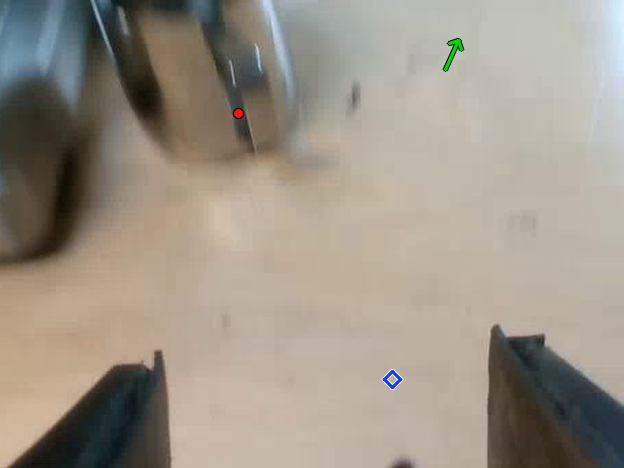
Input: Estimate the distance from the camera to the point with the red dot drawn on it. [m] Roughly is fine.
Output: Around 0.36 metres
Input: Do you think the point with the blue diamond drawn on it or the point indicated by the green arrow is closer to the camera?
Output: The point with the blue diamond drawn on it
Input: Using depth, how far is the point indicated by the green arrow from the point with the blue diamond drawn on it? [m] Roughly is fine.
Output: Around 0.19 metres
